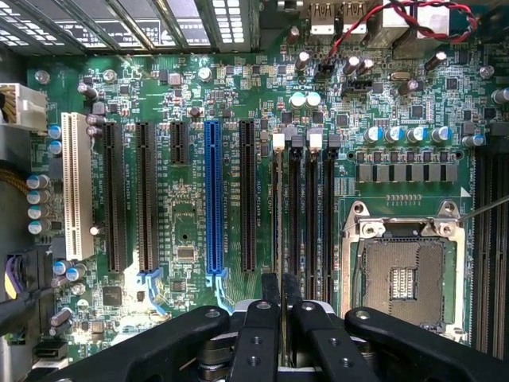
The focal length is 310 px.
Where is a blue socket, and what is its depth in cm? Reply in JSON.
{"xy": [212, 200], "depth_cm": 18.6}
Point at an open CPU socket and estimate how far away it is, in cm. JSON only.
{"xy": [402, 278], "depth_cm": 19.2}
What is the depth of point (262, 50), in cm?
18.7
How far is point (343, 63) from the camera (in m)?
0.187
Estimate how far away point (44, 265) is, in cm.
18.4
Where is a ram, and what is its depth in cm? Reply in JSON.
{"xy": [278, 216], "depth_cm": 18.5}
